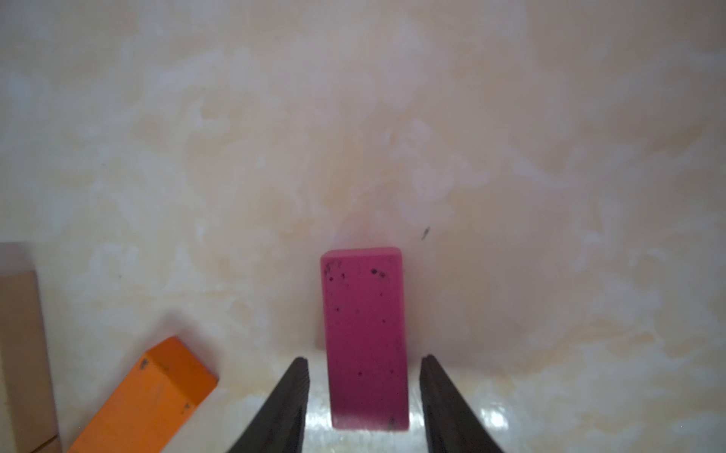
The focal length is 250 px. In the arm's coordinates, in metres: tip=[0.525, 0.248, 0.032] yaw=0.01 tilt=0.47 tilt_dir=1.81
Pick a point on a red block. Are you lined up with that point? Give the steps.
Red block: at (361, 274)
Going straight down, the gripper lands at: (361, 372)
Offset right in the picture ~ 0.001 m
Offset up in the picture ~ 0.035 m
Picture right, in the arm's axes = (cos(yaw), sin(yaw)) = (cos(0.01), sin(0.01)) = (1.000, 0.010)
Picture up, in the arm's axes = (-sin(yaw), cos(yaw)) = (-0.010, 1.000)
Move = offset right * picture right + offset up * picture up = 0.001 * (1.000, 0.010) + 0.035 * (-0.010, 1.000) = (0.001, 0.035) m
Goal = tip + move = (0.525, 0.248) + (0.001, 0.035) = (0.526, 0.283) m
Distance to move = sqrt(0.001**2 + 0.035**2) = 0.035 m
Lined up (within 0.02 m)? 0.035 >= 0.02, so no
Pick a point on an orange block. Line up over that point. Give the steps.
Orange block: at (152, 403)
Going straight down, the gripper lands at: (361, 372)
Offset right in the picture ~ -0.083 m
Offset up in the picture ~ -0.015 m
Picture right, in the arm's axes = (cos(yaw), sin(yaw)) = (cos(0.01), sin(0.01)) = (1.000, 0.010)
Picture up, in the arm's axes = (-sin(yaw), cos(yaw)) = (-0.010, 1.000)
Move = offset right * picture right + offset up * picture up = -0.083 * (1.000, 0.010) + (-0.015) * (-0.010, 1.000) = (-0.083, -0.016) m
Goal = tip + move = (0.525, 0.248) + (-0.083, -0.016) = (0.442, 0.232) m
Distance to move = sqrt((-0.083)**2 + (-0.016)**2) = 0.085 m
Lined up before the move (within 0.02 m)? 0.085 >= 0.02, so no
